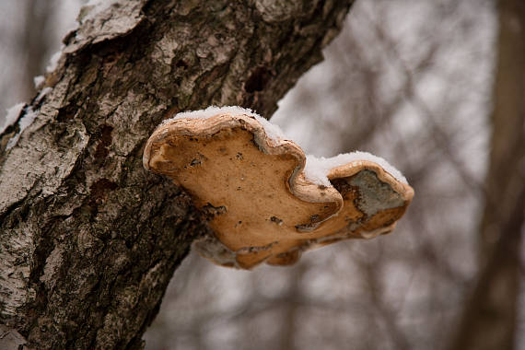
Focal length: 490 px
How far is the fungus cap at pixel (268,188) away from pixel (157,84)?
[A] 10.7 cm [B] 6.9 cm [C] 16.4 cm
A

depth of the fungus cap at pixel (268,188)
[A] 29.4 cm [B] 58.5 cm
A

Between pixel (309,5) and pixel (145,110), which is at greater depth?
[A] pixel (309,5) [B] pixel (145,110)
A

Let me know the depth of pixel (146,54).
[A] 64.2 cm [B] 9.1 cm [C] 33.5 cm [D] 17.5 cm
C

